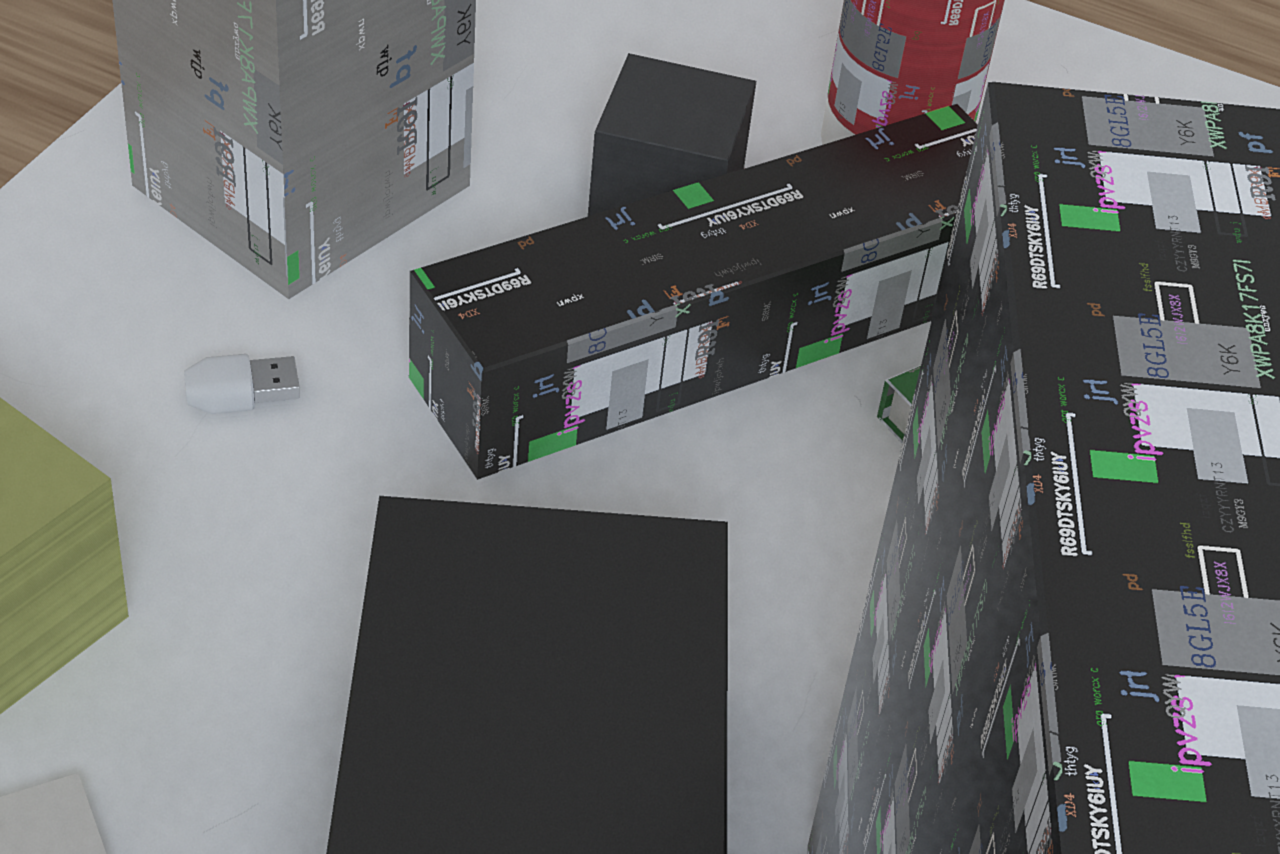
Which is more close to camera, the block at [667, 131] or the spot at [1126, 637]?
the spot at [1126, 637]

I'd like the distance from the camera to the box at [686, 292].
22.8 inches from the camera.

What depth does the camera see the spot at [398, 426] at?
Depth: 23.4 inches.

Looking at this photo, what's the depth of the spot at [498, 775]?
It's roughly 17.7 inches from the lens.

